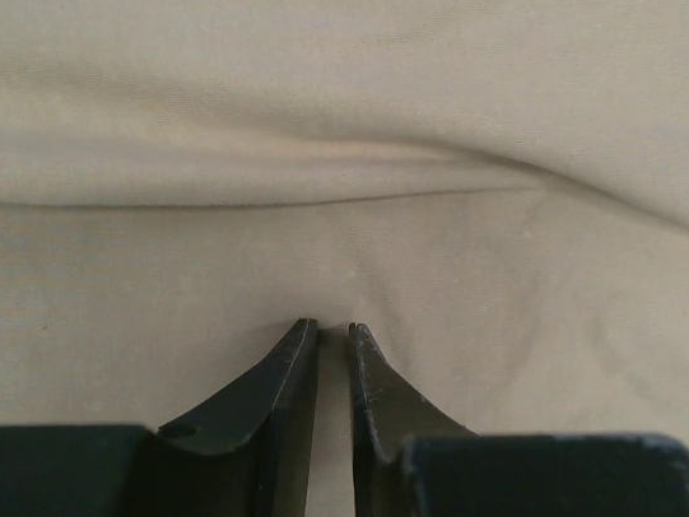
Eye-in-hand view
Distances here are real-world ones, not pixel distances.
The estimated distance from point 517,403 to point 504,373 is 0.012m.
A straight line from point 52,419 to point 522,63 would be 0.181m long.
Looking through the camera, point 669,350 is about 0.183m away.
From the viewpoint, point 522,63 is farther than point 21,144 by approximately 0.029m.
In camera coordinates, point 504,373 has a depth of 0.169m.
